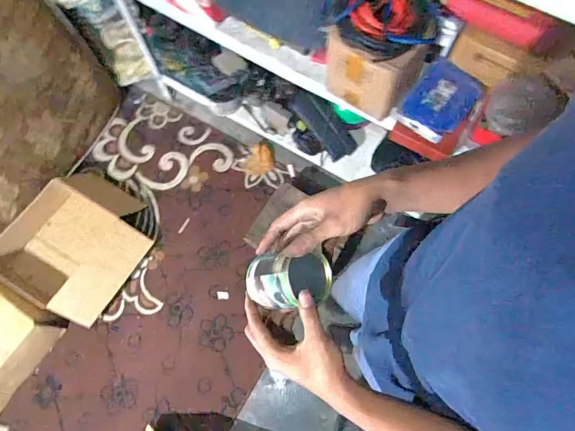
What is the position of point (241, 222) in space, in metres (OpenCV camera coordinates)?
(-0.200, 0.034, 1.615)

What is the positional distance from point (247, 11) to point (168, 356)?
1.24 m

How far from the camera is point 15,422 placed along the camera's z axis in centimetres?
132.6

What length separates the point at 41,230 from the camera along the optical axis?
152.5 cm

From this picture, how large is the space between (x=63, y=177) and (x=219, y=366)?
1.00m

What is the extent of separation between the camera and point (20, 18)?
1.27 metres

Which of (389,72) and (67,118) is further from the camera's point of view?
(67,118)

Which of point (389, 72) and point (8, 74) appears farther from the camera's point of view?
point (8, 74)

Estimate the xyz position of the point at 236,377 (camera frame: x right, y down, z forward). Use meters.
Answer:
(-0.197, 0.631, 1.396)

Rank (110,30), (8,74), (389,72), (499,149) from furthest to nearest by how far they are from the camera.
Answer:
(110,30), (8,74), (389,72), (499,149)

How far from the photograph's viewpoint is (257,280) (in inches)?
16.99

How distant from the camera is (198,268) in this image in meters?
1.54

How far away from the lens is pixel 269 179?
1.65 m

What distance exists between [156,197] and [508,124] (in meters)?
1.33

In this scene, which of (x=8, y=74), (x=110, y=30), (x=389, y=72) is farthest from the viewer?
(x=110, y=30)

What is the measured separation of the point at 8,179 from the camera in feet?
4.69

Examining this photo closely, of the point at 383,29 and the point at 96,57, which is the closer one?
the point at 383,29

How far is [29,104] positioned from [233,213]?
845mm

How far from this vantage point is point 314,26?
1.05 meters

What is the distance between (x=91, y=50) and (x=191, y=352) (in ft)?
4.16

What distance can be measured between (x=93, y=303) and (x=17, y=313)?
25.6cm

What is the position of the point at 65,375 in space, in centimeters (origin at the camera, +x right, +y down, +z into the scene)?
(-84.1, 60.9, 139.2)

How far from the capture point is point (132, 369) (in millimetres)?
1407
